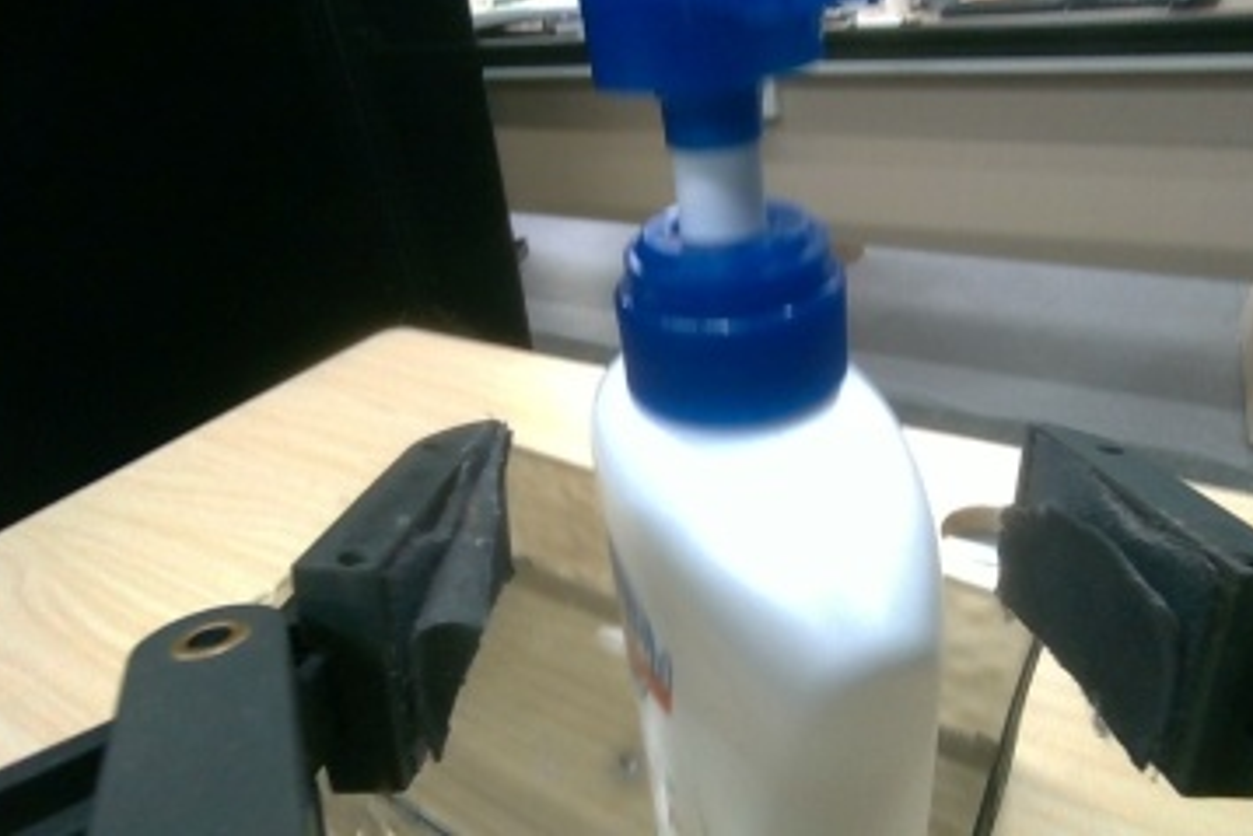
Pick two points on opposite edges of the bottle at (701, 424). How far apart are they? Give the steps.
Actual span ≈ 4.8 cm
Endpoints: (592, 443), (878, 394)
Span in pixels = √((878 - 592)² + (443 - 394)²) = 290 px
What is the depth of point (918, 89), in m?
1.423
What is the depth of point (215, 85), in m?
1.216
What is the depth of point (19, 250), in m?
1.045
